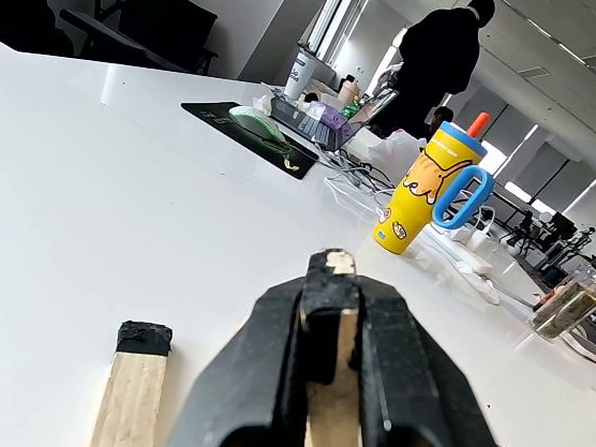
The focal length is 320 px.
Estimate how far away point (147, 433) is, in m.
0.143
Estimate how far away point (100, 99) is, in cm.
41.1
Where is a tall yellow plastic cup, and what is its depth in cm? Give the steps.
Position in the image: (451, 151)
Edge pixels: (385, 246), (467, 134)
Span in pixels = sqrt((467 - 385)^2 + (246 - 134)^2) = 139 px
Real span: about 20.3 cm
Distance = focal length * real span / span in pixels = 320 * 20.3 / 139 = 46.7 cm
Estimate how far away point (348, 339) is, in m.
0.072
